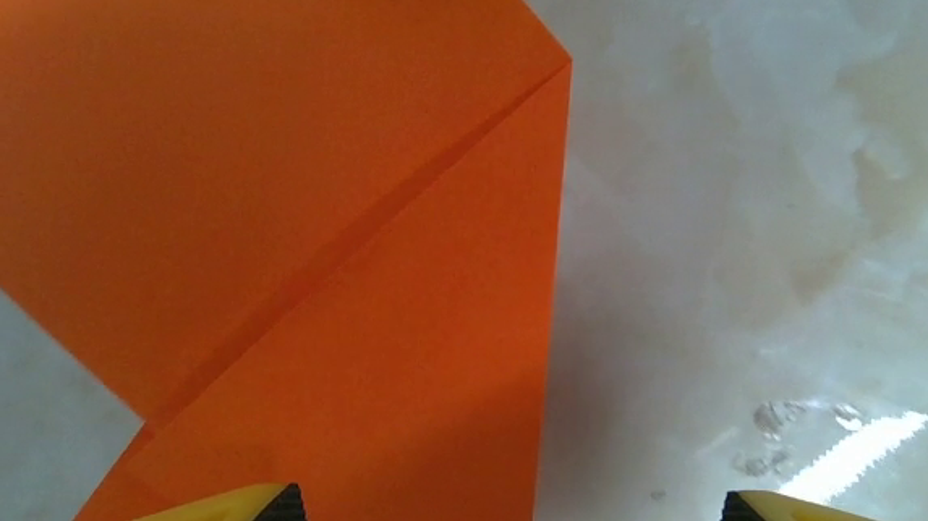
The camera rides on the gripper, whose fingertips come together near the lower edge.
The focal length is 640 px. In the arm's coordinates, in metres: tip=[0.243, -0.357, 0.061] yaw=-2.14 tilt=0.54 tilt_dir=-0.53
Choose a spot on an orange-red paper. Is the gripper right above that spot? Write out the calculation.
Orange-red paper: pixel (315, 264)
Spot straight below the gripper: (515, 473)
Offset right in the picture ~ -0.038 m
Offset up in the picture ~ 0.040 m
Picture right, in the arm's axes = (cos(yaw), sin(yaw)) = (cos(-2.14), sin(-2.14)) = (-0.539, -0.842)
Picture up, in the arm's axes = (-sin(yaw), cos(yaw)) = (0.842, -0.539)
Move = offset right * picture right + offset up * picture up = -0.038 * (-0.539, -0.842) + 0.040 * (0.842, -0.539) = (0.054, 0.010) m
Goal = tip + move = (0.243, -0.357) + (0.054, 0.010) = (0.297, -0.347) m
Distance to move = sqrt(0.054**2 + 0.010**2) = 0.055 m
Lined up (within 0.02 m)? 0.055 >= 0.02, so no
